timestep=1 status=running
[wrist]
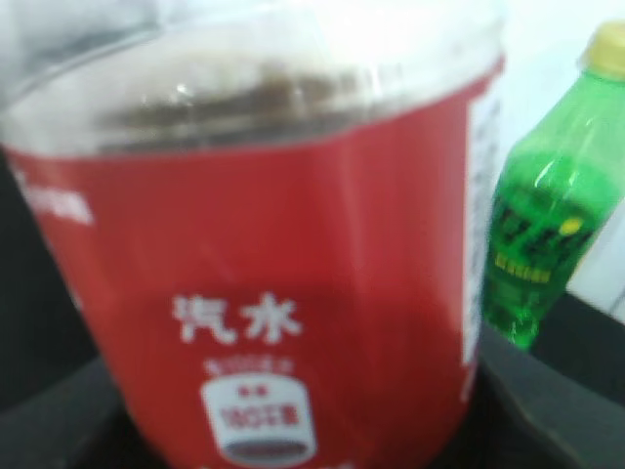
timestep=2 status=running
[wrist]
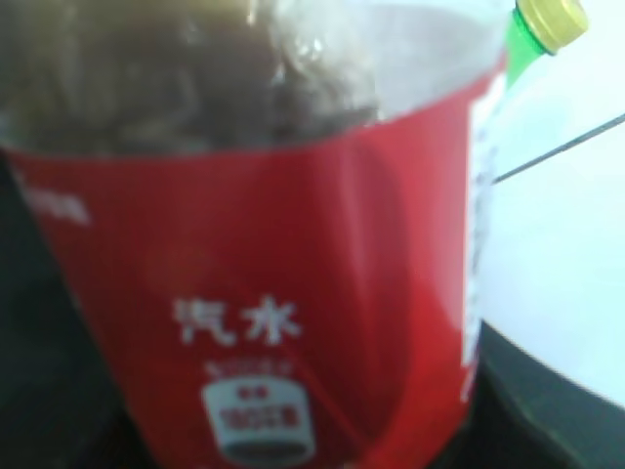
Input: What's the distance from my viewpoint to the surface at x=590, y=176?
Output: Around 32.4 cm.
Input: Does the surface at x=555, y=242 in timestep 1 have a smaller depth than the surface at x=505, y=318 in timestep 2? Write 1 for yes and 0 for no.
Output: 1
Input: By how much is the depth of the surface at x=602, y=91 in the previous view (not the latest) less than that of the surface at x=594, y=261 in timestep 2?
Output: 10.0 cm.
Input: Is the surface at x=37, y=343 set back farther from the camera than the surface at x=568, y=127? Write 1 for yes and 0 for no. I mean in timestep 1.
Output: 1
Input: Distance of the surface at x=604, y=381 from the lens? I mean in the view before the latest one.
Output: Around 34.9 cm.
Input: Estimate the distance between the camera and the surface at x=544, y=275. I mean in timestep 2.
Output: Around 36.0 cm.
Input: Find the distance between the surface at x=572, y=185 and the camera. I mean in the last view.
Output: Around 33.2 cm.
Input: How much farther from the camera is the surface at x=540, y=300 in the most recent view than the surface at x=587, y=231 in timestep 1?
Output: 10.8 cm.
